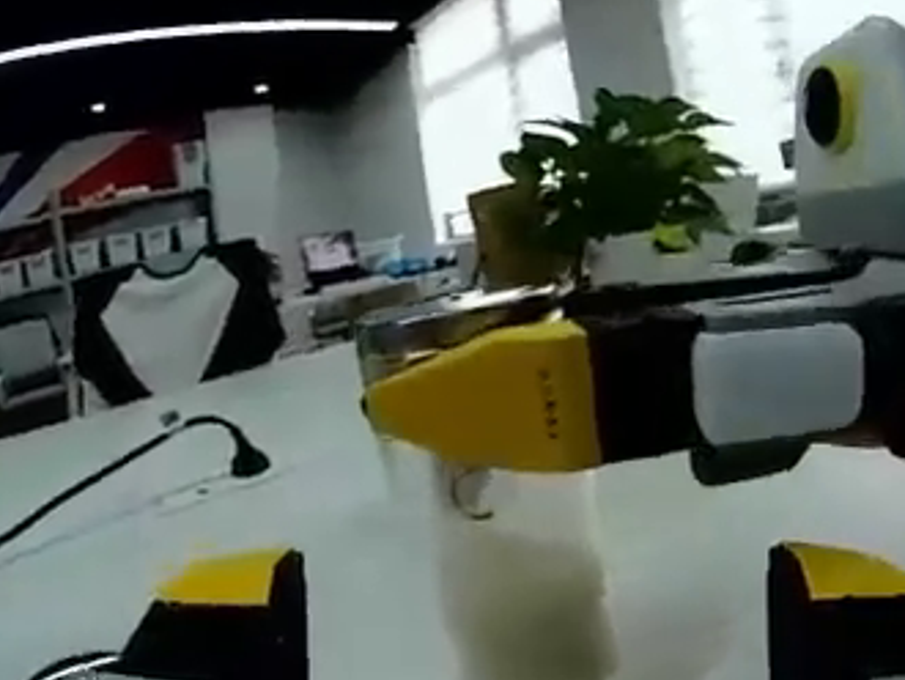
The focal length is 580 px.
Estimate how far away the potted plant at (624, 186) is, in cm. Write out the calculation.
Actual size ≈ 31.8 cm
Endpoints: (535, 224), (712, 149)
Size in pixels = √((712 - 535)² + (224 - 149)²) = 192 px
Depth = focal length · actual size / size in pixels = 580 · 31.8 / 192 = 96.1 cm
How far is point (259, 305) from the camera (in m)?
1.040
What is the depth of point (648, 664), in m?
0.182
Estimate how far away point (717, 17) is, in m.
2.333
